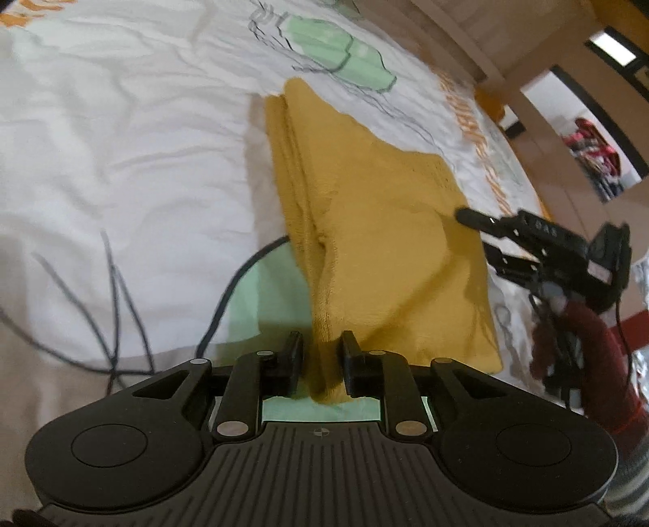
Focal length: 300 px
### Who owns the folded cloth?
Can't tell from the photo.

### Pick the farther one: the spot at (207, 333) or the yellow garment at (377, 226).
yellow garment at (377, 226)

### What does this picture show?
A black gripper is at the edge of a folded yellow cloth lying on a white patterned sheet, with another black gripper device held by a gloved hand on the right.

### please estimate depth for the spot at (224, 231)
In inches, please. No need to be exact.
5

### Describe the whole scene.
A folded yellow cloth lies on a wrinkled white sheet printed with green shapes, black lines and orange lettering. A black two-jawed gripper reaches in from the bottom, and a hand in a reddish glove holds a similar black device on the right. Beige tiles and some dark-framed openings or panels are visible in the background.

